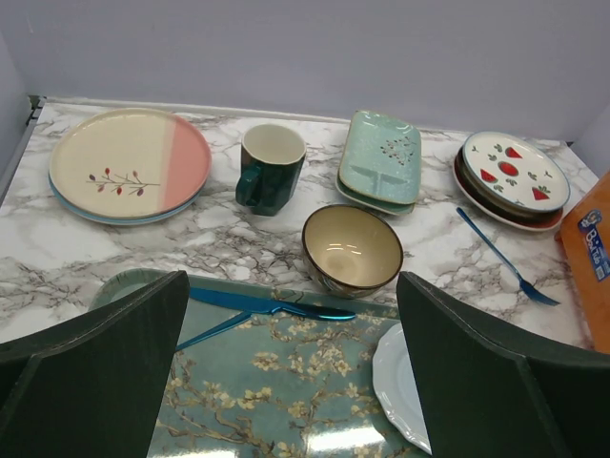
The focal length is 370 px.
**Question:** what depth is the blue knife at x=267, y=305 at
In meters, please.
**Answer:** 0.448 m

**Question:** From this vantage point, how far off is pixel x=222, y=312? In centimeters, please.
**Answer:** 43.3 cm

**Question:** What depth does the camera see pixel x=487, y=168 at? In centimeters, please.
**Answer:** 68.9 cm

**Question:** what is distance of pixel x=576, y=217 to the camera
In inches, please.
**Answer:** 23.8 in

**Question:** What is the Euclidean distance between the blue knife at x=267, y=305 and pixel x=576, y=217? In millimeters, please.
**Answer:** 526 mm

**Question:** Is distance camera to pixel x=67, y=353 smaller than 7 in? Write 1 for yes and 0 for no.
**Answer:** 1

